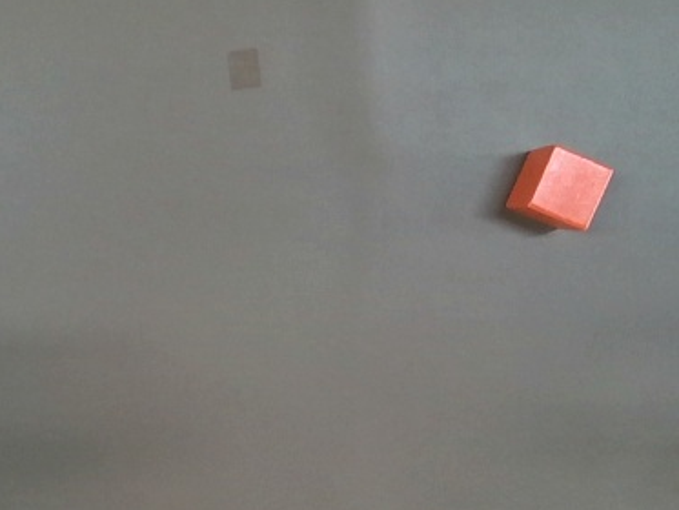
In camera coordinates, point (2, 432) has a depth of 550mm.
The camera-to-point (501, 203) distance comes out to 594mm.
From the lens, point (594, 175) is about 554mm away.
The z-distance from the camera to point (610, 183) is 606mm.
